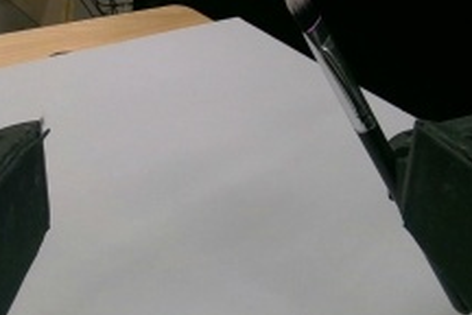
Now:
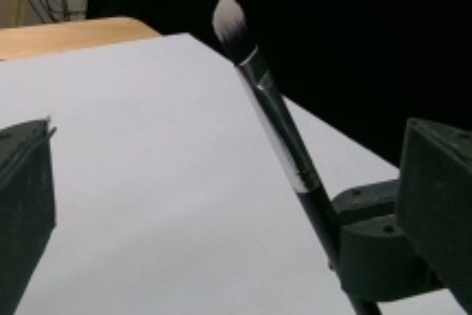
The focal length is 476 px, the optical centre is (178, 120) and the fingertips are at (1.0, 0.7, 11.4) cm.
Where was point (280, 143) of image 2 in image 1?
[344, 95]
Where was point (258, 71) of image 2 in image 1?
[322, 35]
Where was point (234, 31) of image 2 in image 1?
[302, 5]
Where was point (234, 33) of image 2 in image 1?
[302, 7]
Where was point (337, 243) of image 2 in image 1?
[394, 175]
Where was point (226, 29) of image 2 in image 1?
[295, 4]
